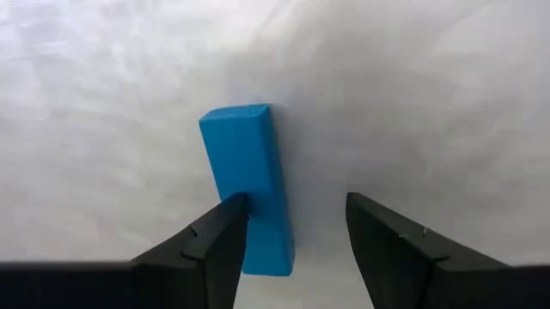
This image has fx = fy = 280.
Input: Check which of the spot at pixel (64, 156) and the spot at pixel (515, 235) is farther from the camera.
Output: the spot at pixel (64, 156)
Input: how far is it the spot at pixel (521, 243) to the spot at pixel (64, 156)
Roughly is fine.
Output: 20 cm
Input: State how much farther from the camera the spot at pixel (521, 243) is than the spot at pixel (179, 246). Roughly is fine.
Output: 4 cm
